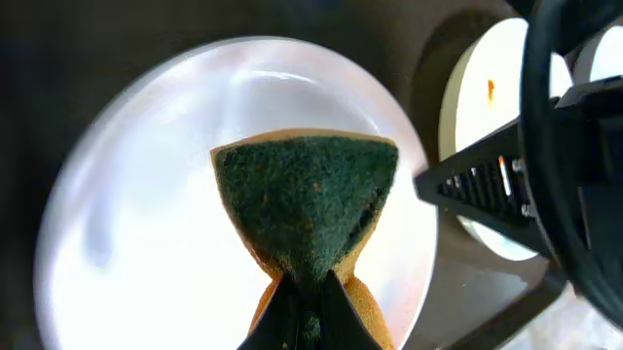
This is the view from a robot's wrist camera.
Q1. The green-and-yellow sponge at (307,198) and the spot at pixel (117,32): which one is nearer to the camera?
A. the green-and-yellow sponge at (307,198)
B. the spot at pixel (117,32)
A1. A

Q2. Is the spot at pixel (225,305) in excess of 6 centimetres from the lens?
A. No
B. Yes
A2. B

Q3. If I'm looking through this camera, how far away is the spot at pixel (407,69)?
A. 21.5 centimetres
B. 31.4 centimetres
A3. A

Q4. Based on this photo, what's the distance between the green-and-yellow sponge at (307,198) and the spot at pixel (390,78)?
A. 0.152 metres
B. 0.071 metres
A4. A

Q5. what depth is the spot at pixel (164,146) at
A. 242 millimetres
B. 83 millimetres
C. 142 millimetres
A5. C

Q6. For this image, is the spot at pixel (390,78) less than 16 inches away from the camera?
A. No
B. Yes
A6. B

